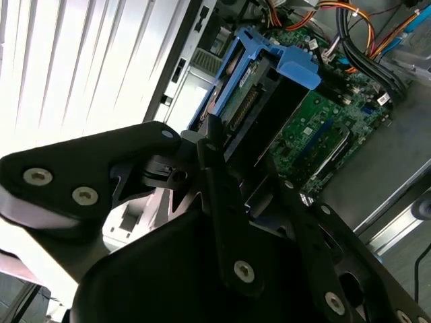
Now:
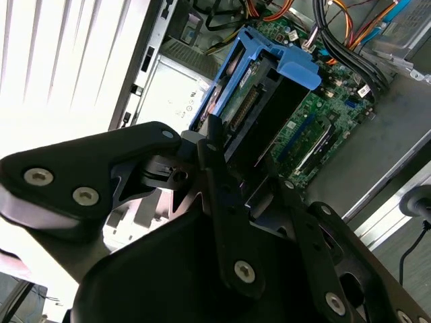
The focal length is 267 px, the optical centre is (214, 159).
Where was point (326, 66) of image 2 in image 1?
[345, 74]
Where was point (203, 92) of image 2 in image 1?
hidden
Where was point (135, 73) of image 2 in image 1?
[165, 83]
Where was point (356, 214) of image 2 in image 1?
[376, 221]
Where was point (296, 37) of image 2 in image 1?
[316, 46]
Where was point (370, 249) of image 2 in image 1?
[380, 252]
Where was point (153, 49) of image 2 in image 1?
[184, 61]
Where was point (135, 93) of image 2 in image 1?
[164, 103]
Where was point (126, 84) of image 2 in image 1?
[157, 94]
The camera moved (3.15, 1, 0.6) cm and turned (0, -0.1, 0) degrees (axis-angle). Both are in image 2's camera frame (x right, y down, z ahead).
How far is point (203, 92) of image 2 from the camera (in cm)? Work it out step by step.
Match in image 1: hidden, so can't triangulate
Depth by eye ≈ 29.9 cm
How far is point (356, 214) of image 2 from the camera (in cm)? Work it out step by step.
Match in image 1: (376, 221)
Lens distortion: small
Corrected for the turn = (376, 221) rotated by (0, 0.1, 0) degrees = (377, 221)
Shift in x = 377 - 356 = 21 px
Pixels from centre = 377 - 214 = 163 px
Depth = (focal length · move right - pixels from centre · move ahead) / shift = (267 · 3.15 - 163 · 0.6) / 21 = (841.05 - 97.8) / 21 = 743.25 / 21 = 35.4 cm
